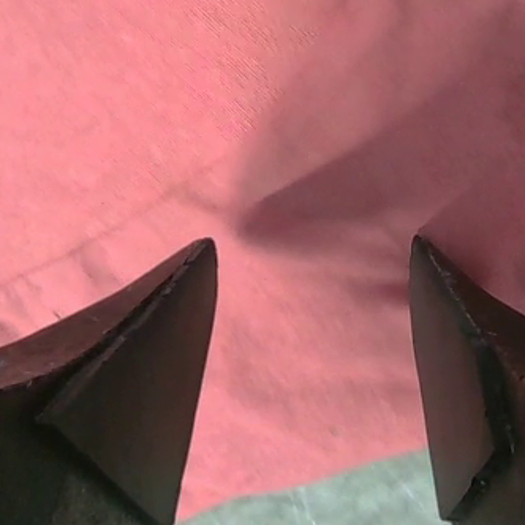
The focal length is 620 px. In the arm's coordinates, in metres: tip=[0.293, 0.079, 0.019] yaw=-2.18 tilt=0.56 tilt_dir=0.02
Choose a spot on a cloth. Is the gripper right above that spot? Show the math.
Cloth: pixel (305, 33)
Where the gripper would land: (325, 239)
Offset right in the image ~ -0.004 m
Offset up in the image ~ 0.052 m
Image right, in the arm's axes = (cos(yaw), sin(yaw)) = (cos(-2.18), sin(-2.18)) = (-0.572, -0.820)
Image up, in the arm's axes = (-sin(yaw), cos(yaw)) = (0.820, -0.572)
Move = offset right * image right + offset up * image up = -0.004 * (-0.572, -0.820) + 0.052 * (0.820, -0.572) = (0.045, -0.026) m
Goal = tip + move = (0.293, 0.079) + (0.045, -0.026) = (0.338, 0.053) m
Distance to move = sqrt(0.045**2 + (-0.026)**2) = 0.052 m
Lined up (within 0.02 m)? 0.052 >= 0.02, so no
